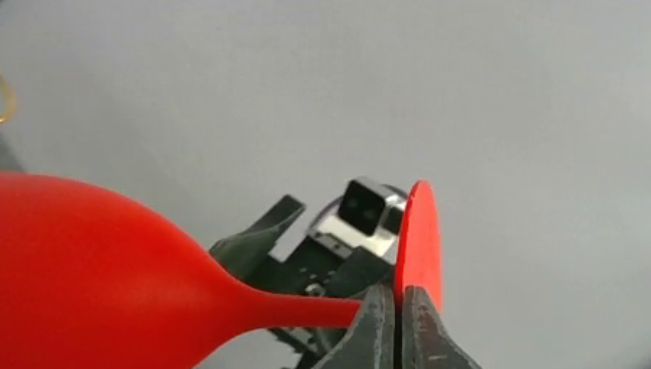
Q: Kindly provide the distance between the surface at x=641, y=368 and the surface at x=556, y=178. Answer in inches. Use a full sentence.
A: The distance of the surface at x=641, y=368 from the surface at x=556, y=178 is about 11.6 in.
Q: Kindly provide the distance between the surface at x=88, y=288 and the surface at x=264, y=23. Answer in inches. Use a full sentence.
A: The distance of the surface at x=88, y=288 from the surface at x=264, y=23 is about 31.7 in.
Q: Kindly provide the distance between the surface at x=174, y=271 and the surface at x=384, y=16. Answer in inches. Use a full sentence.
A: The distance of the surface at x=174, y=271 from the surface at x=384, y=16 is about 30.0 in.
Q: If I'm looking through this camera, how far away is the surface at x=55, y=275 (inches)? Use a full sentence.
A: In this image, the depth of the surface at x=55, y=275 is roughly 6.7 in.
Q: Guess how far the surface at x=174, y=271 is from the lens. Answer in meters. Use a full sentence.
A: Measured from the camera, the surface at x=174, y=271 is 0.180 m away.
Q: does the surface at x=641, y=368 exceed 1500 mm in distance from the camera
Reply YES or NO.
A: NO
